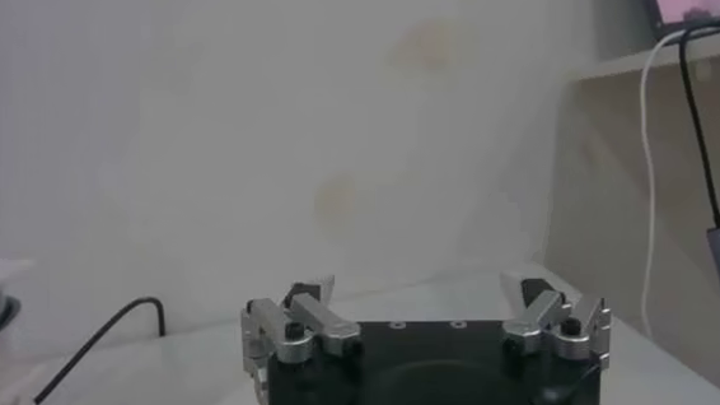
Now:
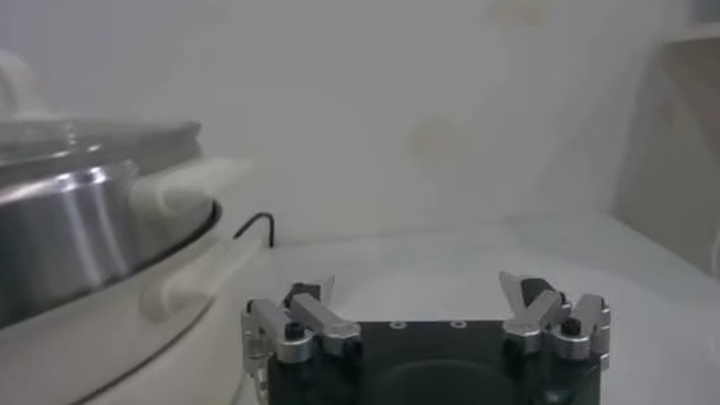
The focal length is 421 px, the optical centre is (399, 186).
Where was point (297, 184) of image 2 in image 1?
[186, 259]
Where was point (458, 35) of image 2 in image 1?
[356, 84]
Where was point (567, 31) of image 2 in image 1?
[473, 74]
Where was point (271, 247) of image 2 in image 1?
[162, 336]
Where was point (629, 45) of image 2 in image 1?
[537, 85]
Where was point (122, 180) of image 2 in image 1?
out of view
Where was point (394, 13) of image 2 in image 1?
[284, 65]
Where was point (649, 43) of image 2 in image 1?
[558, 83]
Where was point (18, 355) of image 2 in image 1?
out of view
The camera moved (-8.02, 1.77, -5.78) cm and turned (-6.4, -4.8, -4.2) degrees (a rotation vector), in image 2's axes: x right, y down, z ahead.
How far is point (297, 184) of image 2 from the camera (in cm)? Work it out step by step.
In image 1: (186, 259)
Lens distortion: small
With the camera's turn undone = (186, 259) rotated by (6.4, 4.8, 4.2) degrees = (228, 196)
Shift in x = 228 - 297 = -69 px
Pixels from centre = 228 - 399 = -171 px
Depth = (focal length · move right - pixels from centre · move ahead) / shift = (421 · (-8.02) - (-171) · (-5.78)) / (-69) = (-3376.42 - 988.38) / (-69) = -4364.8 / (-69) = 63.3 cm
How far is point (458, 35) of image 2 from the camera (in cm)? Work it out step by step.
In image 1: (356, 84)
Lens distortion: small
With the camera's turn undone = (356, 84) rotated by (6.4, 4.8, 4.2) degrees = (400, 31)
Shift in x = 400 - 458 = -58 px
Pixels from centre = 400 - 399 = 1 px
Depth = (focal length · move right - pixels from centre · move ahead) / shift = (421 · (-8.02) - 1 · (-5.78)) / (-58) = (-3376.42 - (-5.78)) / (-58) = -3370.64 / (-58) = 58.1 cm
